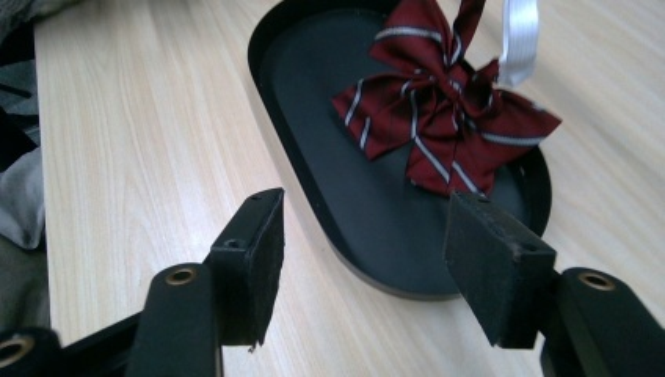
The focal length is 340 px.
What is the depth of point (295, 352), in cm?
21.3
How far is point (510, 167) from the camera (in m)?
0.250
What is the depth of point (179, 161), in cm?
28.5
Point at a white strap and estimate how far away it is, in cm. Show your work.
Pixel: (513, 66)
Edge pixels: (504, 41), (536, 44)
Span in pixels = √((536 − 504)² + (44 − 41)²) = 32 px
True span ≈ 1.3 cm
Distance = focal length × true span ÷ span in pixels = 340 × 1.3 ÷ 32 = 13.8 cm
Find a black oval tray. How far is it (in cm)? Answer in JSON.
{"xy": [381, 217], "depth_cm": 24.5}
